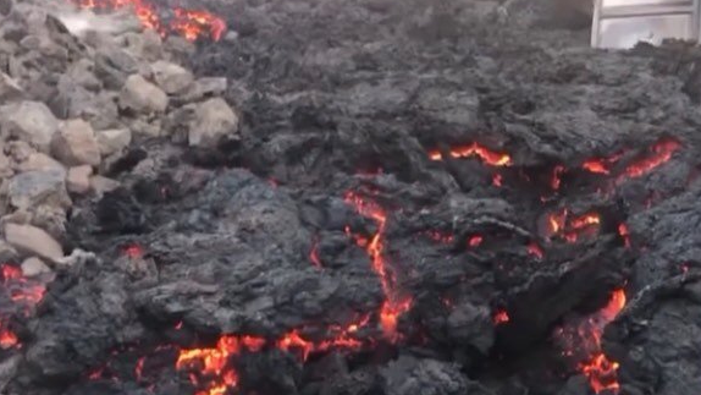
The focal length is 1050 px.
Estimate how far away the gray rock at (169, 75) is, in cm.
895.7
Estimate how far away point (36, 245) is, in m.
6.660
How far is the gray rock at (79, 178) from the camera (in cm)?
740.2
